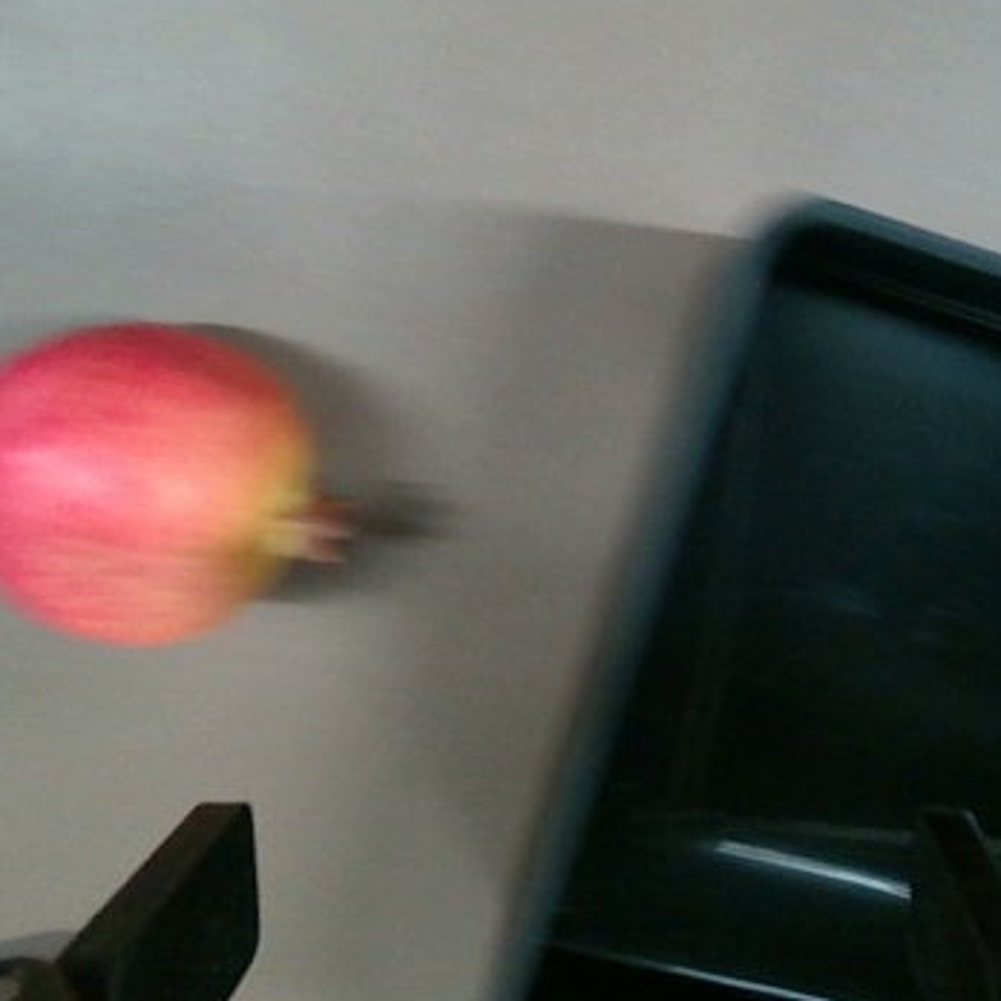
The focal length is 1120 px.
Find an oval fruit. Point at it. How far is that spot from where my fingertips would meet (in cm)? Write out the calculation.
Where the fingertips would meet: at (583, 868), depth: about 16.4 cm
Oval fruit: at (130, 461), depth: about 23.8 cm
Forward = object depth - fingertip depth = 23.8 - 16.4 = 7.4 cm
Right of the fingertips: about -10.2 cm
Down from the fingertips: about -5.9 cm
Total distance = sqrt(forward^2 + right^2 + down^2) = sqrt(7.4^2 + (-10.2)^2 + (-5.9)^2) = 13.9 cm
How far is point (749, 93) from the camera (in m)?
0.293
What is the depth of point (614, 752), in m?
0.333
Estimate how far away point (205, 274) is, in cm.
29.5
